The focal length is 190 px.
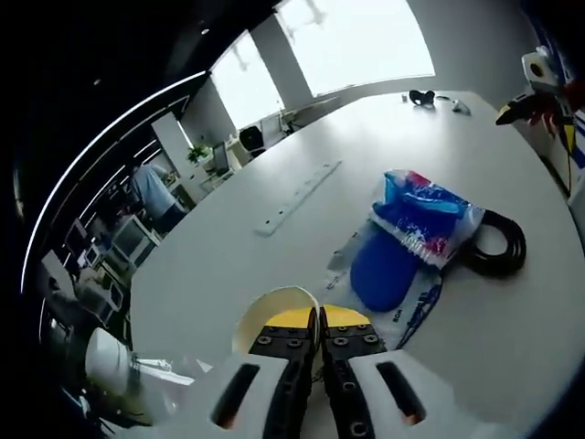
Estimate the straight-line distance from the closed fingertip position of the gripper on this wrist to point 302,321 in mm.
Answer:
34

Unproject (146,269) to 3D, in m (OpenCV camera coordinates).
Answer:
(-0.602, 0.162, 0.505)

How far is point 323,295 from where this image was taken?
0.204 meters

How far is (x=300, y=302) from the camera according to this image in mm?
129

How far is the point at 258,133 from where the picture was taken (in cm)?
212.9

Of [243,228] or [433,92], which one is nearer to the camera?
[243,228]

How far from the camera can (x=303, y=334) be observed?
7.8 cm

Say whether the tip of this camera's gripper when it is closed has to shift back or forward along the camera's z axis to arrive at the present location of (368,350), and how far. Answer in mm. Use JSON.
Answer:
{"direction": "back", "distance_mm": 64}

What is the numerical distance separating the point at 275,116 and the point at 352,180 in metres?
2.357

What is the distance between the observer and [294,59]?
2060 millimetres

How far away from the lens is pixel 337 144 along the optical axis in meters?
0.616

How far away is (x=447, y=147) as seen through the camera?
1.194 ft

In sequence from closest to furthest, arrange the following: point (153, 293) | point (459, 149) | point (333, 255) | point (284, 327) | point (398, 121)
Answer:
1. point (284, 327)
2. point (333, 255)
3. point (459, 149)
4. point (153, 293)
5. point (398, 121)

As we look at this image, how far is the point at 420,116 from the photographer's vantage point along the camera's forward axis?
610 mm

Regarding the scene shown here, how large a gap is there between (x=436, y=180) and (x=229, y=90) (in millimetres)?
4368

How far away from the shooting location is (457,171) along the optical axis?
289 millimetres

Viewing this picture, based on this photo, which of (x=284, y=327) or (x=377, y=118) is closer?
(x=284, y=327)

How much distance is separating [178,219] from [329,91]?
105.88 inches

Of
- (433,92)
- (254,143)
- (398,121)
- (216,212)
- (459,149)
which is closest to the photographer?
(459,149)

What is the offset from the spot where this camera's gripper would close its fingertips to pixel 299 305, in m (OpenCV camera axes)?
(-0.006, 0.006, 0.004)

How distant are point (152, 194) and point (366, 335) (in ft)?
8.475

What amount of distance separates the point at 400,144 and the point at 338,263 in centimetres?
41.3

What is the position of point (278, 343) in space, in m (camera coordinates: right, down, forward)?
(-0.014, 0.050, 0.070)

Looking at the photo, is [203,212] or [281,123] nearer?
[203,212]

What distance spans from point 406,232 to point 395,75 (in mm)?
2420

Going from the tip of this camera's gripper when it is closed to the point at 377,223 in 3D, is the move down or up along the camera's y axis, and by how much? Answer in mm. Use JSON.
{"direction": "up", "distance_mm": 53}

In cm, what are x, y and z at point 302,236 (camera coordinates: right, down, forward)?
(-1.5, 1.9, 32.3)
